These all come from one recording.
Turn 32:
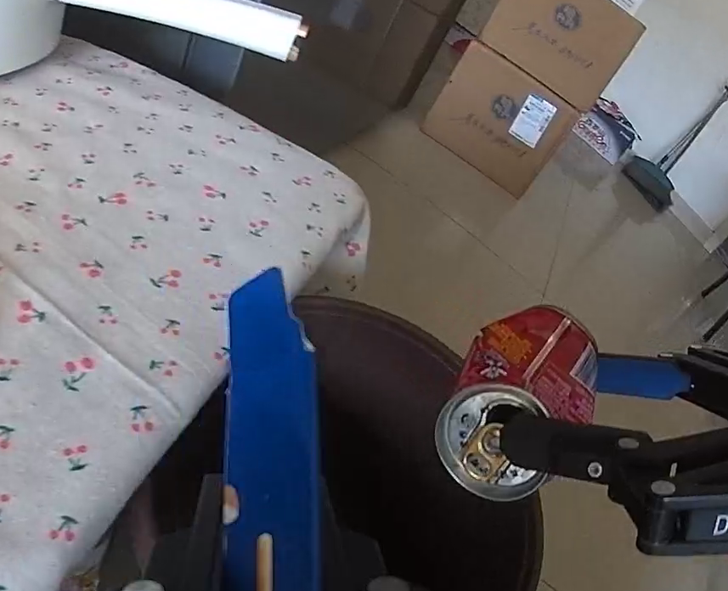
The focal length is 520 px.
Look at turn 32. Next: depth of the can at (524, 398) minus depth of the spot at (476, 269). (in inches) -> -33.2in
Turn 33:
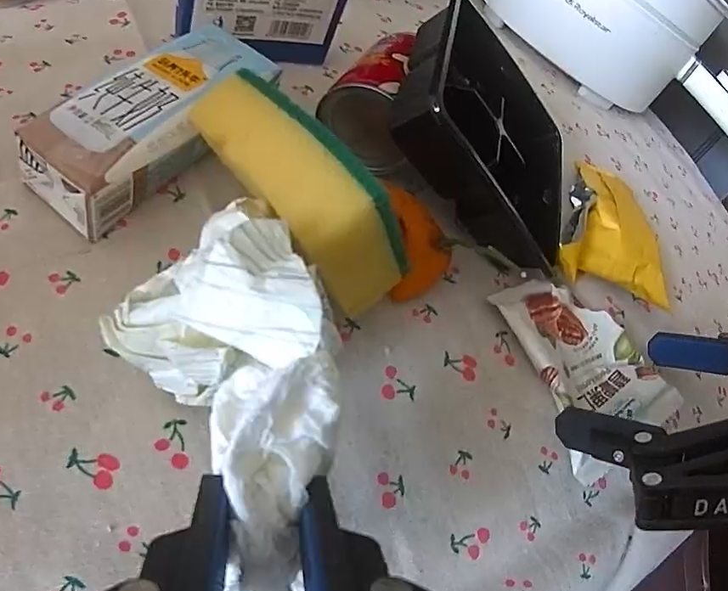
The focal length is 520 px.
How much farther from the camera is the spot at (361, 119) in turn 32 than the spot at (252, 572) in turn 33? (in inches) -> 37.3in
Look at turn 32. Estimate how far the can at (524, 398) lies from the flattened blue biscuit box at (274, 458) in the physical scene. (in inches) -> 4.3in
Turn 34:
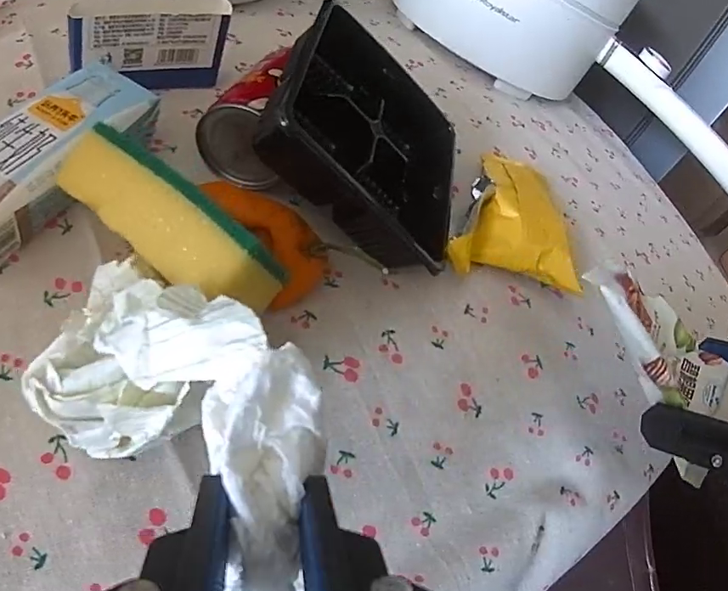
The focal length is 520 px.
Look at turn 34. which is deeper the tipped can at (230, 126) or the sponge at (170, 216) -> the tipped can
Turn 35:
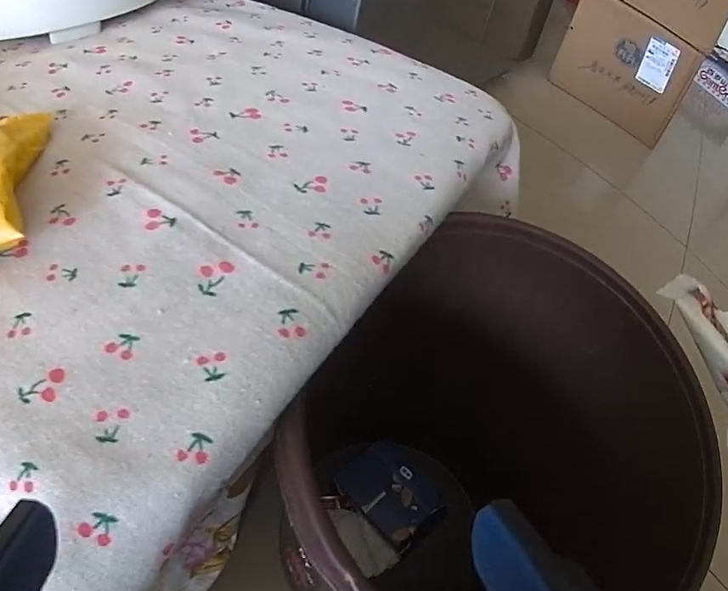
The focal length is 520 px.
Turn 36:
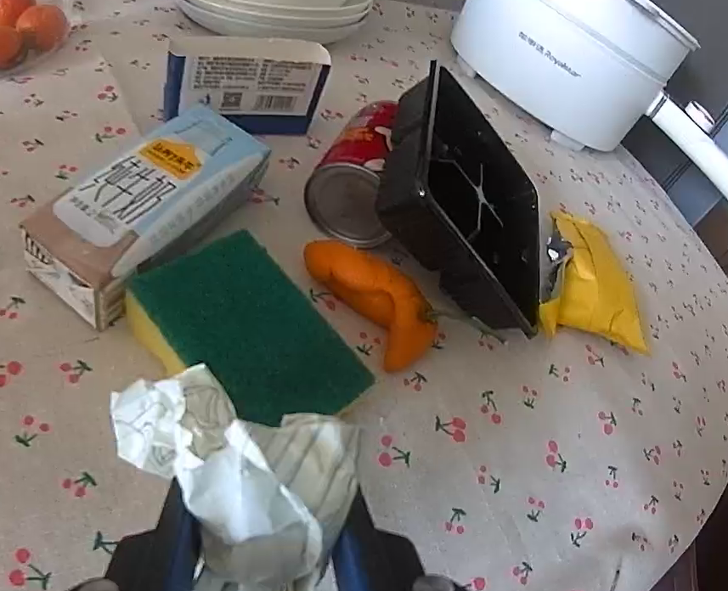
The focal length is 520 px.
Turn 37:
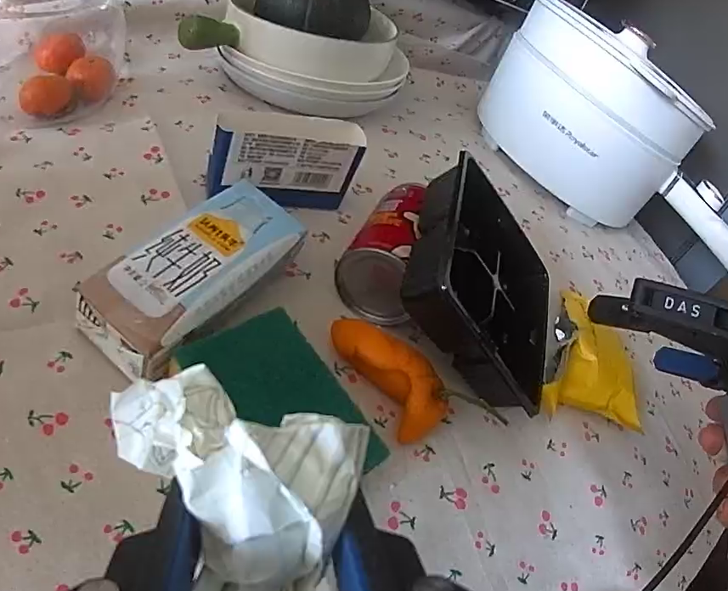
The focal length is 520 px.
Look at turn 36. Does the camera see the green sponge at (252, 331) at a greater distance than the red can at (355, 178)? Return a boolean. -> false
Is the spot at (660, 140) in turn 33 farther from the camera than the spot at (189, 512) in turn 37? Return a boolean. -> true
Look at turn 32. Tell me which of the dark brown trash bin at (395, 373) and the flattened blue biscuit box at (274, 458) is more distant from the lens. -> the dark brown trash bin
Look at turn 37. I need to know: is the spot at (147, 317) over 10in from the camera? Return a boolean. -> false
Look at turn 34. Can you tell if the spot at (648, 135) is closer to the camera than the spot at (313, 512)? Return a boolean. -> false
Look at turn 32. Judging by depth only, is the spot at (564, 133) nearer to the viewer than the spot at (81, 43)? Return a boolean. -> false
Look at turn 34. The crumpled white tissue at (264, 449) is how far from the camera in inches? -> 4.4in
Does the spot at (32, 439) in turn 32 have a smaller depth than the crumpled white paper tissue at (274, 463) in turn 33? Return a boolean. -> false
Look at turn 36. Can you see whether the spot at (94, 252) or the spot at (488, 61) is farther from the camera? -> the spot at (488, 61)
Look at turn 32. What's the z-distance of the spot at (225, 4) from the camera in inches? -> 13.4in
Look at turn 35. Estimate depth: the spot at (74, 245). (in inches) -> 7.7in
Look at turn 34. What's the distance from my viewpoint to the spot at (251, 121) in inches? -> 9.3in
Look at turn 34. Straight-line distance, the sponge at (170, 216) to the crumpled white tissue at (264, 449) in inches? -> 3.5in
